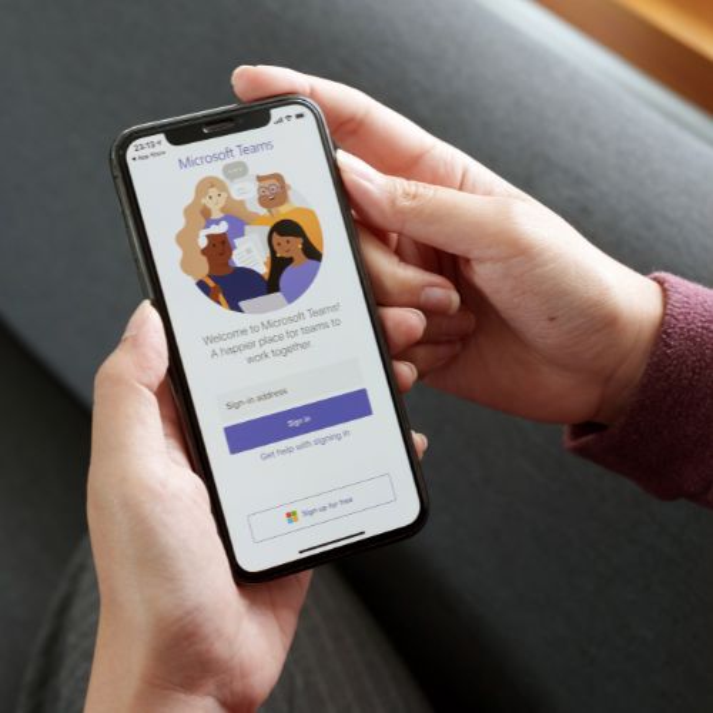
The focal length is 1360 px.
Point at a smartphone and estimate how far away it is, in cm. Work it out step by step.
Location: (270, 335)
Edges: (206, 113), (334, 558)
Apparent span = sqrt((334 - 206)^2 + (558 - 113)^2) = 463 px
Physical span ≈ 13.9 cm
Distance from the camera = focal length * physical span / apparent span = 1360 * 13.9 / 463 = 40.8 cm
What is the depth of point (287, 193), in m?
0.412
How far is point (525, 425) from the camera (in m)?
0.464
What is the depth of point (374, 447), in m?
0.413
